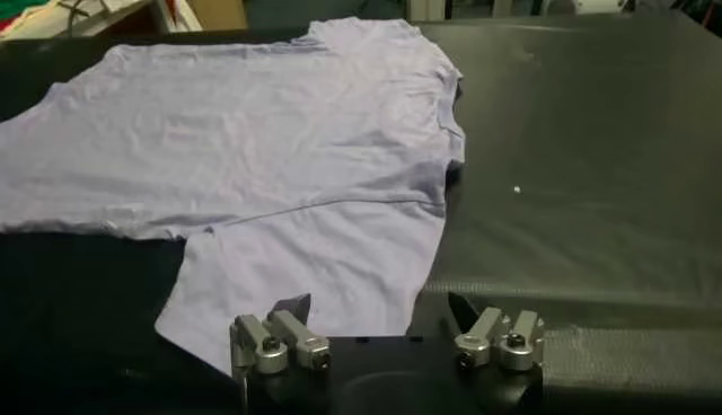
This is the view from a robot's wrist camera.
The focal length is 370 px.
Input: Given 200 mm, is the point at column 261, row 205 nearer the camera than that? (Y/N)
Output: N
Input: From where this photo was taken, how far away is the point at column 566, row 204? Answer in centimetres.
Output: 30.4
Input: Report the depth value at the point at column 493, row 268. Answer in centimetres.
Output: 26.8
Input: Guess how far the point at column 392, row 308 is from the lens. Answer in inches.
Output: 9.8
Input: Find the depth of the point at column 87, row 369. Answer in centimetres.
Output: 24.0
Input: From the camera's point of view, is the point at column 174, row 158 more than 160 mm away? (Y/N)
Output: Y
